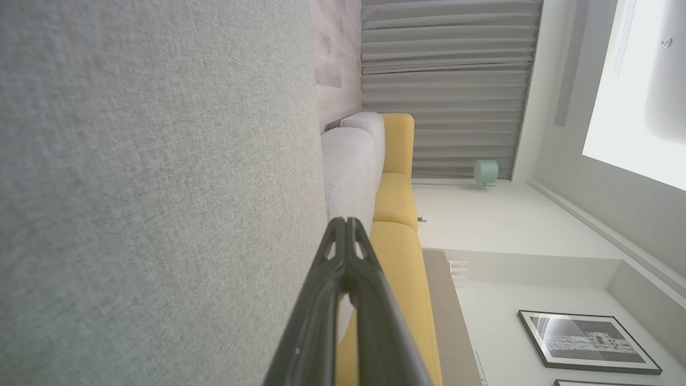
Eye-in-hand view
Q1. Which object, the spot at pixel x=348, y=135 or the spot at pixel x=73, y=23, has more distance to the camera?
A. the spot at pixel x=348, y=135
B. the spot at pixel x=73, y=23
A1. A

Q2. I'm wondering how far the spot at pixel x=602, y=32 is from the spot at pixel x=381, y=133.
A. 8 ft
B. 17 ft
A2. A

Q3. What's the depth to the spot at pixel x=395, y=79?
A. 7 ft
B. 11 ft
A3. B

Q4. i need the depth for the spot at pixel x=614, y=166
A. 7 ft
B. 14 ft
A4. A

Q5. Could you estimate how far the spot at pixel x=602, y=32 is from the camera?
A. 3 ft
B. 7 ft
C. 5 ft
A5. B

